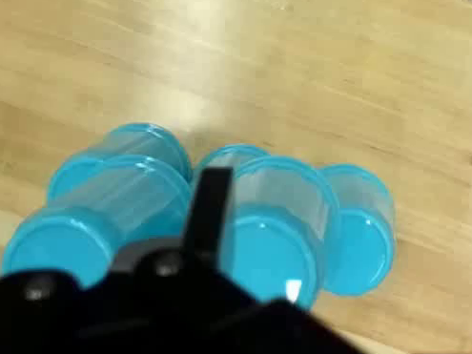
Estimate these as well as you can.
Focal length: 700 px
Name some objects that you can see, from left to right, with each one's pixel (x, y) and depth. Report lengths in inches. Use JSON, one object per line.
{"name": "blue plastic cup", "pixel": [79, 233], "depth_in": 11.2}
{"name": "blue plastic cup", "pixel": [152, 140], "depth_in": 19.3}
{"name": "blue plastic cup", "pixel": [284, 213], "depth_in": 11.6}
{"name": "blue plastic cup", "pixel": [360, 255], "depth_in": 14.8}

